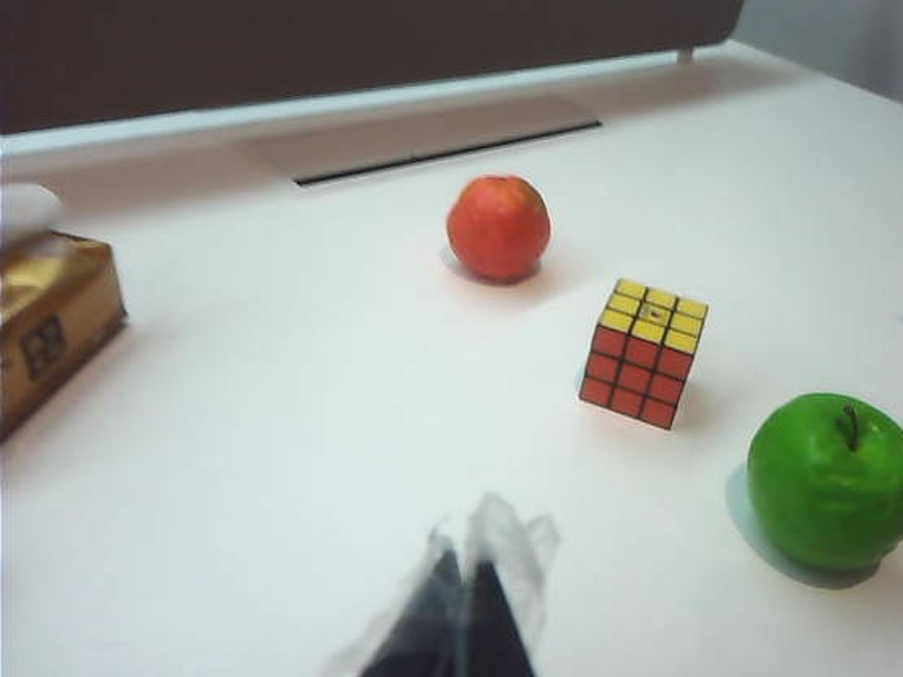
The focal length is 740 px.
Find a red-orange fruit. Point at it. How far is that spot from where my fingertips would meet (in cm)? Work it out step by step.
Where the fingertips would meet: pixel (462, 584), depth ≈ 9.5 cm
Red-orange fruit: pixel (500, 227), depth ≈ 50.0 cm
Forward = object depth − fingertip depth = 50.0 − 9.5 = 40.5 cm
Right of the fingertips ≈ -1.4 cm
Down from the fingertips ≈ -8.0 cm
Total distance = √(forward² + right² + down²) = √(40.5² + (-1.4)² + (-8.0)²) = 41.3 cm
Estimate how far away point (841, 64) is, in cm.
133.0
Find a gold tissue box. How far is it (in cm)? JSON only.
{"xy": [49, 326], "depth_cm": 37.0}
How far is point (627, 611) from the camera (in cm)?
33.2
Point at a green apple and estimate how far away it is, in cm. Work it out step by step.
Pixel: (838, 484)
Opposite edges: (771, 543), (893, 421)
Size in the image = √((893 − 771)² + (543 − 421)²) = 173 px
Real size ≈ 8.4 cm
Distance = focal length × real size / size in the image = 740 × 8.4 / 173 = 35.9 cm
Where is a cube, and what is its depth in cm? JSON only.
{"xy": [646, 353], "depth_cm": 41.1}
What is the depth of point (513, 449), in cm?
40.1
